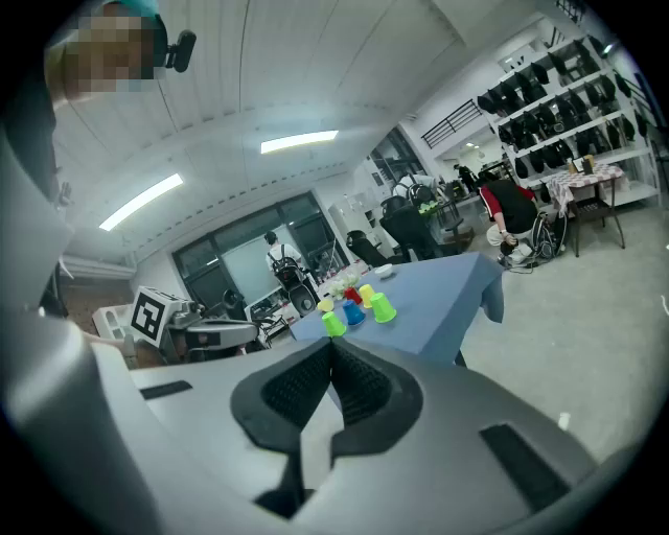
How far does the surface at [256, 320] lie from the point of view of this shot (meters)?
2.353 meters
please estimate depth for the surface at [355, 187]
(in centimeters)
408.1 centimeters
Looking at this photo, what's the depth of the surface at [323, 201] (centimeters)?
372.4 centimeters
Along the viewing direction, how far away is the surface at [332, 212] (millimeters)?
3567 millimeters
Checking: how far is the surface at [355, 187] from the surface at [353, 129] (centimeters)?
166.7 centimeters
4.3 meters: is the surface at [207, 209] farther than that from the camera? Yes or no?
no
